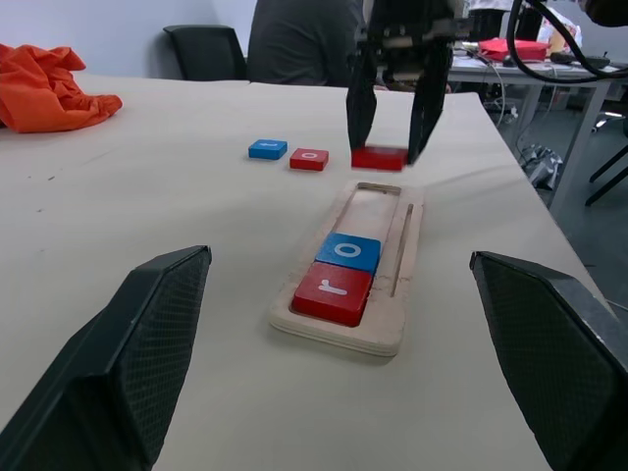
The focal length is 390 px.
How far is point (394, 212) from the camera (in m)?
0.252
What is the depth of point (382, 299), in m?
0.172
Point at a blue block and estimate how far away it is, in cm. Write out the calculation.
Position in the image: (267, 147)
Endpoints: (248, 149), (287, 149)
Size in the image = 287 - 248 = 39 px
Physical size ≈ 3.5 cm
Depth = focal length * physical size / size in the image = 390 * 3.5 / 39 = 35.0 cm
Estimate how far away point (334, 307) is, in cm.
16.2
